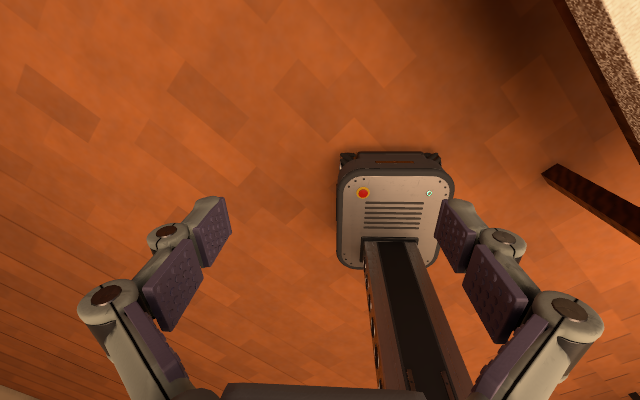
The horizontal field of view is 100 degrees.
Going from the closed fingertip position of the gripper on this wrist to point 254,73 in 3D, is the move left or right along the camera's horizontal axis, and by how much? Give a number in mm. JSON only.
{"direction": "left", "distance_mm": 252}

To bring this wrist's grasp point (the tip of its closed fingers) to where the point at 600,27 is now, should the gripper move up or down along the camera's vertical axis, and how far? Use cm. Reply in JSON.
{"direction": "up", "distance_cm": 20.6}

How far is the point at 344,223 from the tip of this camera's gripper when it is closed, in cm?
90.7

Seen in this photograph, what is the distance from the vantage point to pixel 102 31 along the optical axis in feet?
3.213

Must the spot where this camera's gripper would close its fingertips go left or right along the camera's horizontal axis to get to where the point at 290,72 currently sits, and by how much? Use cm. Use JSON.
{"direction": "left", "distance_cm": 11.6}

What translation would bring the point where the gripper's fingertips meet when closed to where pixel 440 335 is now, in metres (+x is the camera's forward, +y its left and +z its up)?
(0.570, -0.310, -0.347)

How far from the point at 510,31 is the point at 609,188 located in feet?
2.759

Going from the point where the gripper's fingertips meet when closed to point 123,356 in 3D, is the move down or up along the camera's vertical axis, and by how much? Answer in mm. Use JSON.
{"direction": "down", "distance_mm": 34}

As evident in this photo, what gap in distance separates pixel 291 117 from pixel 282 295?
105.2cm

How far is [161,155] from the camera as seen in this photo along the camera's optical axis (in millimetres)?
1210

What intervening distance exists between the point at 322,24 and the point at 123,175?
110.4 centimetres

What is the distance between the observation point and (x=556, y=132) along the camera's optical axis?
106.8 centimetres

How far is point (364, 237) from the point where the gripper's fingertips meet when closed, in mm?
944

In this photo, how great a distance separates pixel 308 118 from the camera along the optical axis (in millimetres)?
1094

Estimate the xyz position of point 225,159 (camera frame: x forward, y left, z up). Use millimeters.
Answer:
(1203, 419, 180)

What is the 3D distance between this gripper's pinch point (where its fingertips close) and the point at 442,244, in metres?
0.055

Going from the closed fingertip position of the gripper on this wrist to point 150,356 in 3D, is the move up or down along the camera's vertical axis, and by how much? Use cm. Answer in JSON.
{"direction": "down", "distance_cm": 3.0}

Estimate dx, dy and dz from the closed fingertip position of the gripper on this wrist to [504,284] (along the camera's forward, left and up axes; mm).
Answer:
(-55, -52, -18)

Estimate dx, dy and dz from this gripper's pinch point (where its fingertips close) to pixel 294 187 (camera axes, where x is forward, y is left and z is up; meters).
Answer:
(1.114, 0.124, 0.066)

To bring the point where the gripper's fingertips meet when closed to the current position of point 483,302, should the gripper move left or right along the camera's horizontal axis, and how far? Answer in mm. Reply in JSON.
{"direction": "right", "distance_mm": 52}
